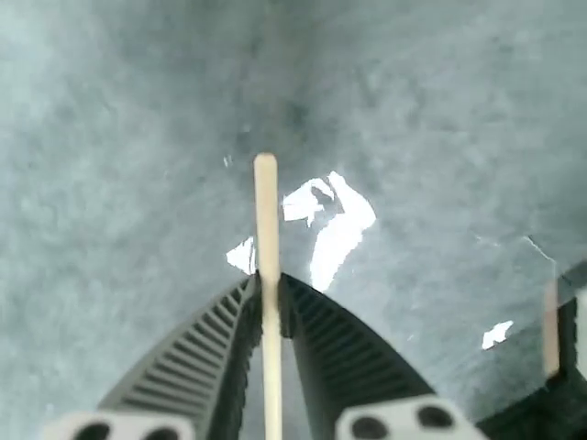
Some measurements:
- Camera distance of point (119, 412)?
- 7.6 cm
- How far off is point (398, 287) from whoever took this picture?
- 17.1 cm
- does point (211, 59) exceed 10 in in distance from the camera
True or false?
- false
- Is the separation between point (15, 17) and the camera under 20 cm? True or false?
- true
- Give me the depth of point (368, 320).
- 18.0 cm
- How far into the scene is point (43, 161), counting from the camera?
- 14.7 cm
